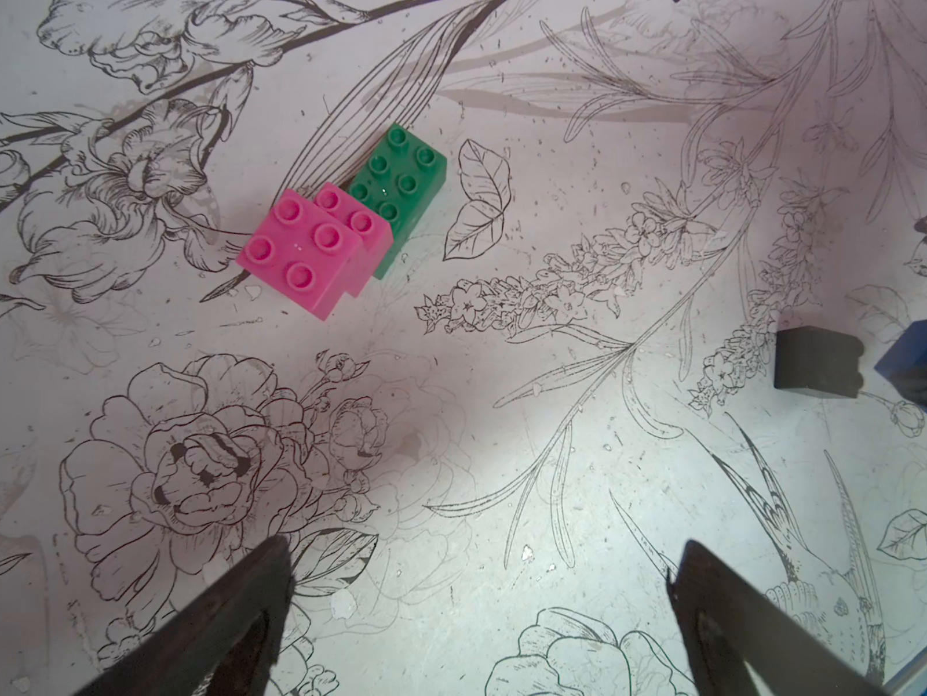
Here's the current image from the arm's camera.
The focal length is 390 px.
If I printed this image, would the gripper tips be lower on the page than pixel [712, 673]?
No
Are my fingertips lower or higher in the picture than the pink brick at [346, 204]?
Lower
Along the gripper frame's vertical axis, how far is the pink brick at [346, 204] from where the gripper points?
Up 62 mm
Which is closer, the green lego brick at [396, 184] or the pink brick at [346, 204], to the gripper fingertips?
The pink brick
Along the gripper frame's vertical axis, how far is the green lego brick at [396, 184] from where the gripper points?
Up 66 mm
